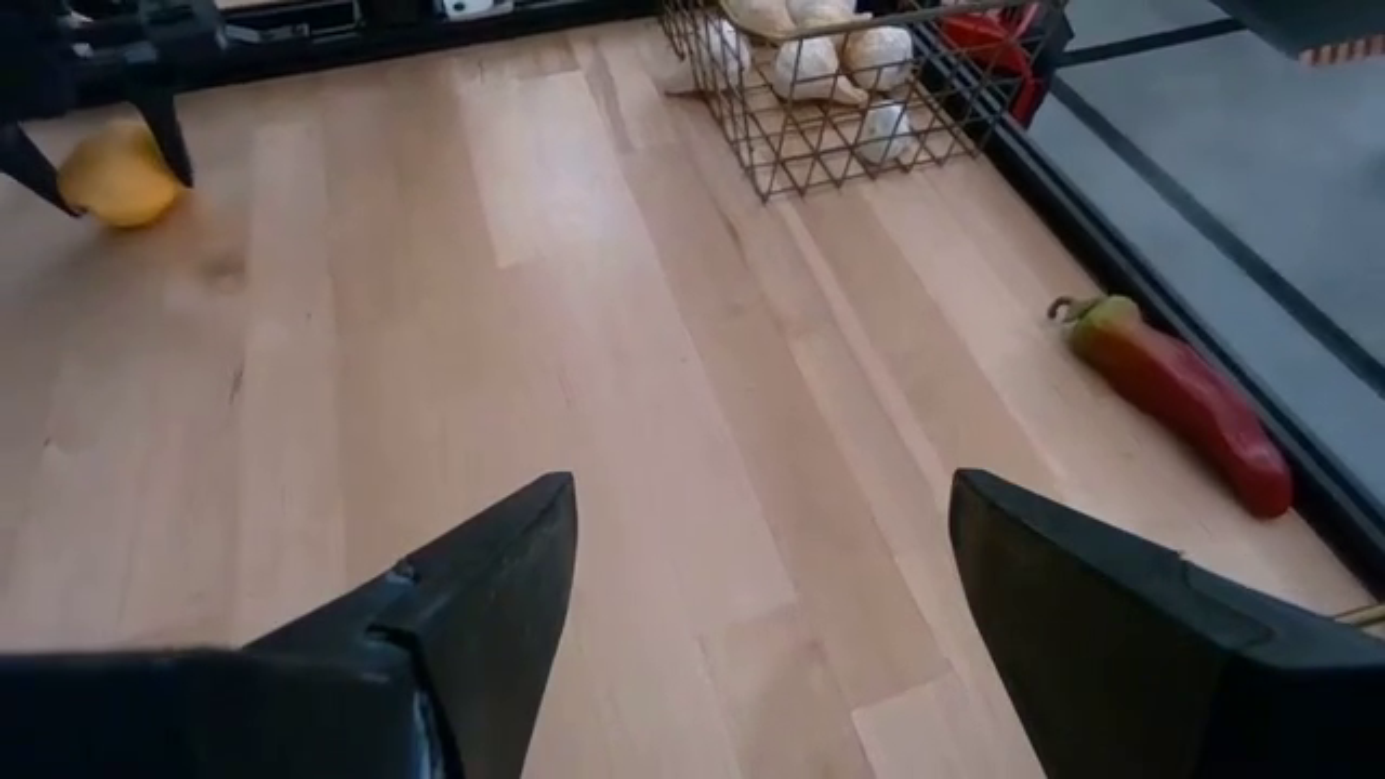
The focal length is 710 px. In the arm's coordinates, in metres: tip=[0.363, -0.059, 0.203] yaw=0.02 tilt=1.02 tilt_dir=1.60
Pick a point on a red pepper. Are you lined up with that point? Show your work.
Red pepper: pixel (1148, 364)
Spot straight below the gripper: (722, 757)
Offset right in the picture ≈ 0.214 m
Offset up in the picture ≈ 0.171 m
Picture right, in the arm's axes = (cos(yaw), sin(yaw)) = (cos(0.02), sin(0.02)) = (1.000, 0.020)
Picture up, in the arm's axes = (-sin(yaw), cos(yaw)) = (-0.020, 1.000)
Move = offset right × picture right + offset up × picture up = 0.214 × (1.000, 0.020) + 0.171 × (-0.020, 1.000) = (0.211, 0.175) m
Goal = tip + move = (0.363, -0.059) + (0.211, 0.175) = (0.574, 0.116) m
Length of the move = √(0.211² + 0.175²) = 0.274 m
Lined up (within 0.02 m)? 0.274 ≥ 0.02, so no
